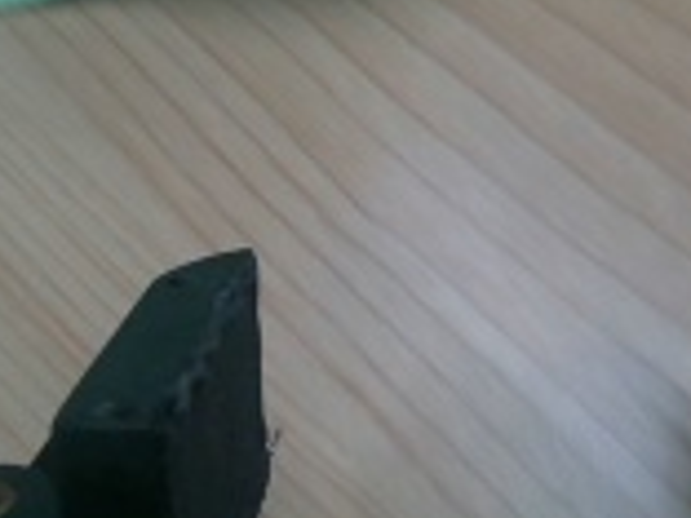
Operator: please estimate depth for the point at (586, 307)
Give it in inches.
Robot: 5 inches
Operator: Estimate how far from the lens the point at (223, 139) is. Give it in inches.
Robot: 6 inches
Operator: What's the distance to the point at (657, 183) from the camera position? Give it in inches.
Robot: 5 inches
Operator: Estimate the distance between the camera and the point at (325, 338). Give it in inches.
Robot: 5 inches
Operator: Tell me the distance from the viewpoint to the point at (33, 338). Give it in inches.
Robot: 5 inches
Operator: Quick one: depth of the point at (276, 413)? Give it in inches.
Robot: 5 inches
